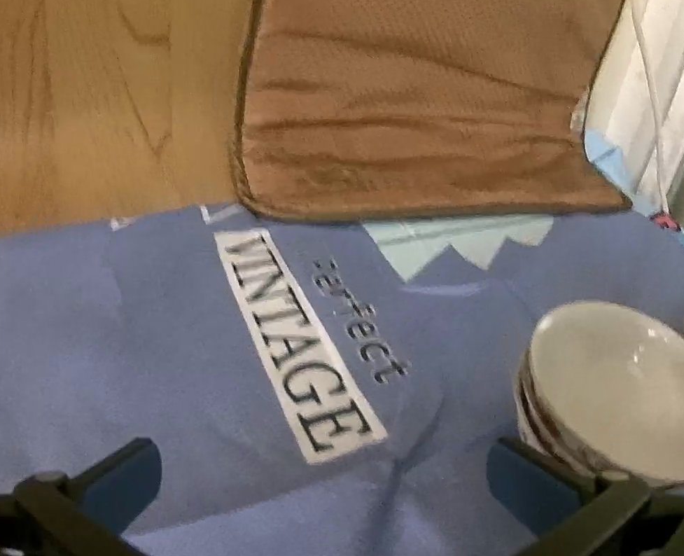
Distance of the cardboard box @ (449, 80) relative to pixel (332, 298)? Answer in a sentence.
I don't see the cardboard box anywhere in the frame.

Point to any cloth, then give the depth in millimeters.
(38, 366), 205 millimeters

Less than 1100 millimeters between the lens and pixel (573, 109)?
yes

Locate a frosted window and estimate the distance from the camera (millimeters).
I can't see the frosted window here.

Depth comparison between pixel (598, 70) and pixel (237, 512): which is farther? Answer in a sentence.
From the camera's viewpoint, the farther of pixel (598, 70) and pixel (237, 512) is pixel (598, 70).

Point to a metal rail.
I don't see the metal rail anywhere in the frame.

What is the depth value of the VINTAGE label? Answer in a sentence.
In this image, the depth of the VINTAGE label is roughly 240 millimeters.

